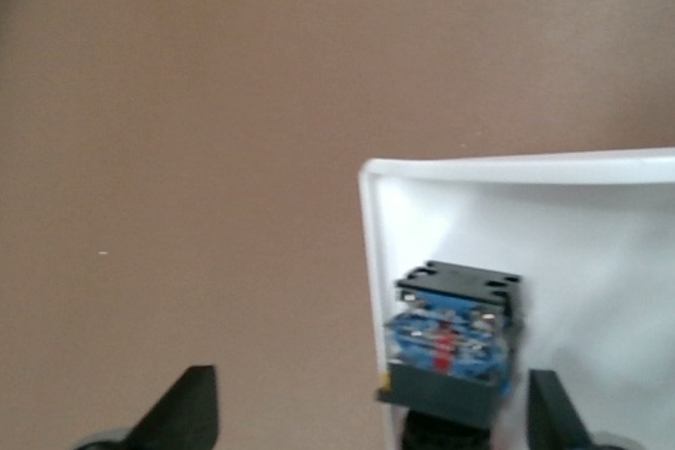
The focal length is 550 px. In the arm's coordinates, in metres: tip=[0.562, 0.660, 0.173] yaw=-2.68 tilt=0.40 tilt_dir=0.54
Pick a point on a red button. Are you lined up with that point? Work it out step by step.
Red button: pixel (446, 389)
Spot straight below the gripper: (391, 370)
Error right in the image ≈ 0.017 m
Error up in the image ≈ -0.003 m
Image right, in the arm's axes = (cos(yaw), sin(yaw)) = (cos(-2.68), sin(-2.68)) = (-0.895, -0.445)
Image up, in the arm's axes = (-sin(yaw), cos(yaw)) = (0.445, -0.895)
Move = error right × image right + error up × image up = 0.017 × (-0.895, -0.445) + (-0.003) × (0.445, -0.895) = (-0.017, -0.005) m
Target = tip + move = (0.562, 0.660) + (-0.017, -0.005) = (0.545, 0.655) m
Length of the move = √((-0.017)² + (-0.005)²) = 0.018 m
Lined up (within 0.02 m)? 0.018 < 0.02, so yes
